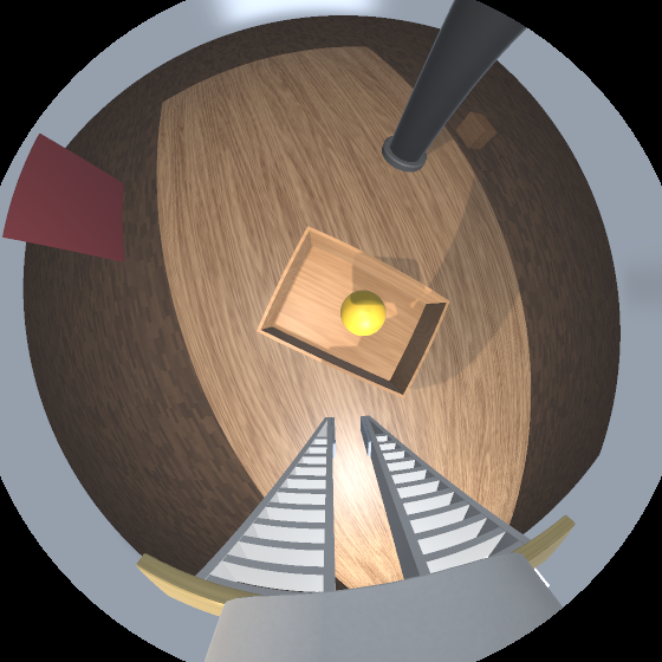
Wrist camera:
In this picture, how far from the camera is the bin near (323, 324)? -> The depth of the bin near (323, 324) is 35.7 centimeters.
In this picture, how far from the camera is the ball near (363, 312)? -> The depth of the ball near (363, 312) is 29.1 centimeters.
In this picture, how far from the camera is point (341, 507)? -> The depth of point (341, 507) is 39.4 centimeters.
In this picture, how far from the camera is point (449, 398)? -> The depth of point (449, 398) is 38.1 centimeters.
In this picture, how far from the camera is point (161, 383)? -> The depth of point (161, 383) is 119.8 centimeters.
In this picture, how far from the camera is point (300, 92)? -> The depth of point (300, 92) is 31.3 centimeters.
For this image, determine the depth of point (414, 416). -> The estimated depth of point (414, 416) from the camera is 38.0 centimeters.
